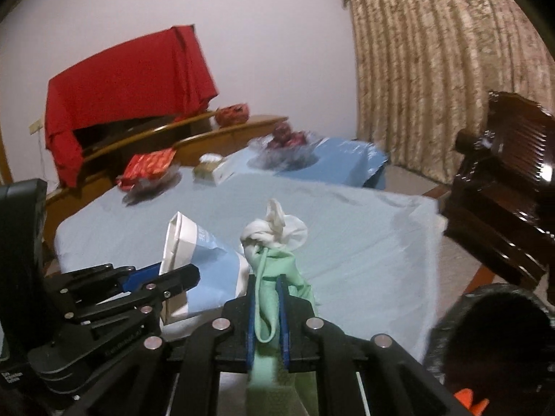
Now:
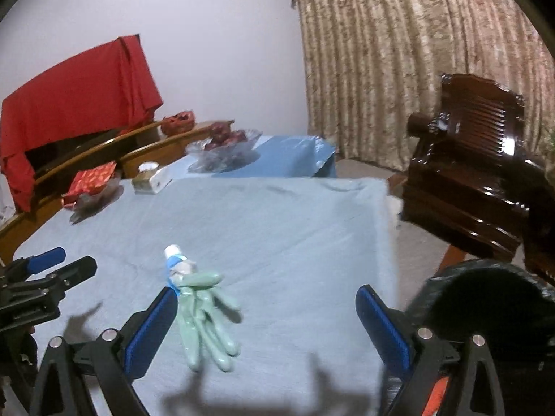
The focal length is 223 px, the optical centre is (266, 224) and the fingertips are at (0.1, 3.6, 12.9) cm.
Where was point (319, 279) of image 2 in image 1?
[377, 284]
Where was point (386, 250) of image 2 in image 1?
[433, 265]
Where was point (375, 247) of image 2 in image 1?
[424, 262]
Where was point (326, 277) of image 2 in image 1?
[383, 283]
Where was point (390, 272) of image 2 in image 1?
[435, 284]
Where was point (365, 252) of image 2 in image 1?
[416, 265]
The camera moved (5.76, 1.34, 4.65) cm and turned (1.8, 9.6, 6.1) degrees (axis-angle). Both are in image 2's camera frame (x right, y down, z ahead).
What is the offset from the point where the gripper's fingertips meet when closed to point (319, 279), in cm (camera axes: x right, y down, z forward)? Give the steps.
In image 1: (377, 284)
Lens distortion: too large to triangulate
Depth ≈ 26.6 cm
Right of the camera ≈ 6.6 cm
Down from the camera ≈ 6.8 cm
From the fingertips = (right, down, depth) − fingertips = (6.6, 6.8, 26.6) − (0.1, 3.6, 12.9) = (6.5, 3.2, 13.7) cm
Between the fingers? no
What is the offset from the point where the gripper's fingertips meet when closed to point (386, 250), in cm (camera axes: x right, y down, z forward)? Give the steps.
In image 1: (433, 265)
Lens distortion: too large to triangulate
Depth ≈ 25.4 cm
Right of the camera ≈ 15.2 cm
Down from the camera ≈ 3.3 cm
From the fingertips = (right, down, depth) − fingertips = (15.2, 3.3, 25.4) − (0.1, 3.6, 12.9) = (15.1, -0.3, 12.5) cm
Between the fingers? no
